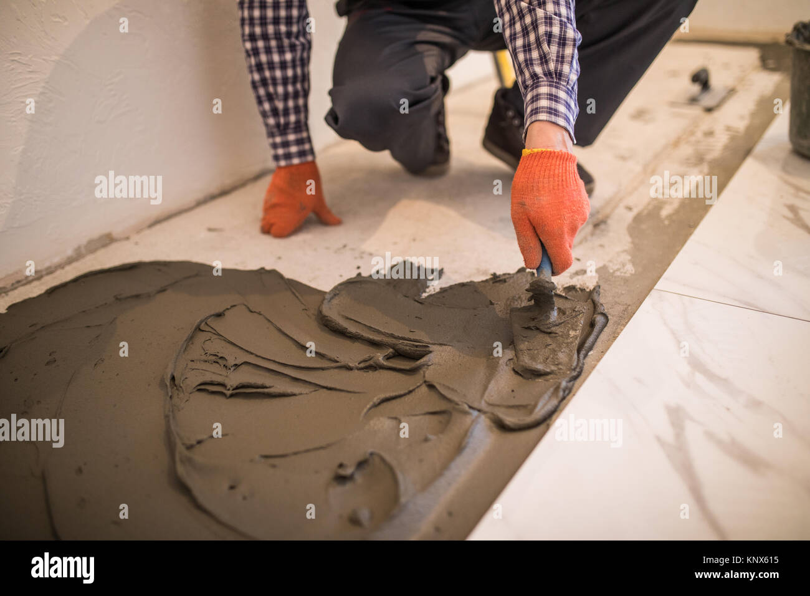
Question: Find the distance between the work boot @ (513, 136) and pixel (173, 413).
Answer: About 65.6 centimeters.

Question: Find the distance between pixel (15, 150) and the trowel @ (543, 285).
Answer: About 64.5 centimeters.

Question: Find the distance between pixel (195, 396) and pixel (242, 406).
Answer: About 5.0 centimeters.

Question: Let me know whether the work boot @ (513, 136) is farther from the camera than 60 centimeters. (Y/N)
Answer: Y

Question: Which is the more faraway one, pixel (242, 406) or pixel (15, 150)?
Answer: Pixel (15, 150) is deeper.

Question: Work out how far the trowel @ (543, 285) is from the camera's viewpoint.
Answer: It's about 88.7 centimeters away.

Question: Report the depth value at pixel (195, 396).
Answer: I'd say 83.7 centimeters.

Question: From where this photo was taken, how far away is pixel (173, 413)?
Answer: 81.4 centimeters.

